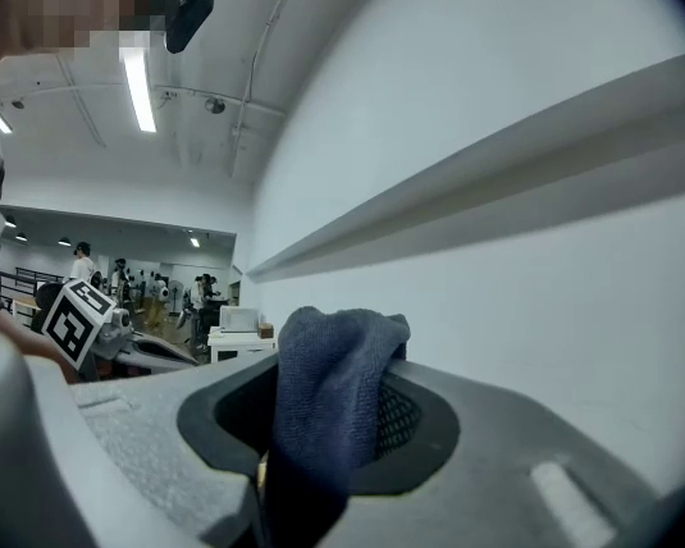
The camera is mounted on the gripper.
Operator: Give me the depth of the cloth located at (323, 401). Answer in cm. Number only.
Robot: 8.6
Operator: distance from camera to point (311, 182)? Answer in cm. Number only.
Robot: 86.0
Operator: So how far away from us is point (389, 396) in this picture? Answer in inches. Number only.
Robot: 3.1
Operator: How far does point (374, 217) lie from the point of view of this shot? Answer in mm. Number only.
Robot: 650
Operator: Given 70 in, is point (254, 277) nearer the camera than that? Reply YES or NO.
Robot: NO
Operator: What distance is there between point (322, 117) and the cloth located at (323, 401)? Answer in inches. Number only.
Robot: 45.3
